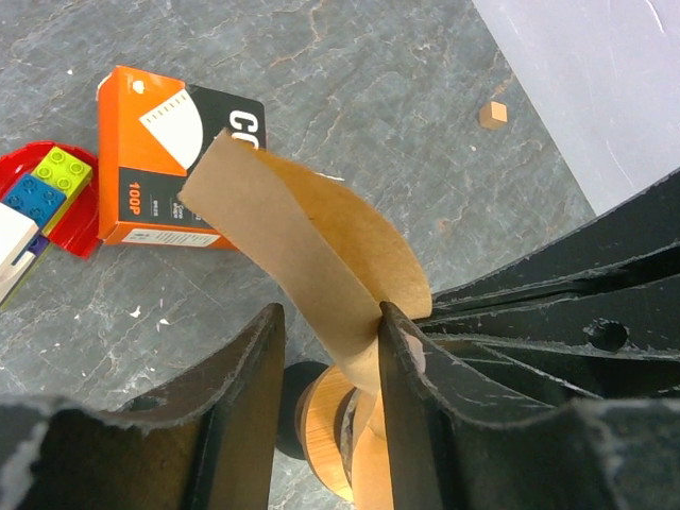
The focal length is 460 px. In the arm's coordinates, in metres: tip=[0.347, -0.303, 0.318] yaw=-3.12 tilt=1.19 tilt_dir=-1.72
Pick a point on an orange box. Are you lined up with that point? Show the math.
Orange box: at (164, 116)
Where the gripper would land if it went straight down: (329, 313)
Gap right in the image ≈ -0.057 m
Gap up in the image ≈ 0.190 m
Image right, in the arm's axes = (cos(yaw), sin(yaw)) = (cos(-3.12), sin(-3.12)) = (-1.000, -0.022)
Image up, in the arm's axes = (-sin(yaw), cos(yaw)) = (0.022, -1.000)
Move = gap right × image right + gap up × image up = -0.057 × (-1.000, -0.022) + 0.190 × (0.022, -1.000) = (0.061, -0.189) m
Target = tip + move = (0.347, -0.303) + (0.061, -0.189) = (0.408, -0.492) m
Length of the move = √(0.061² + (-0.189)²) = 0.199 m
Lined up (within 0.02 m)? 0.199 ≥ 0.02, so no
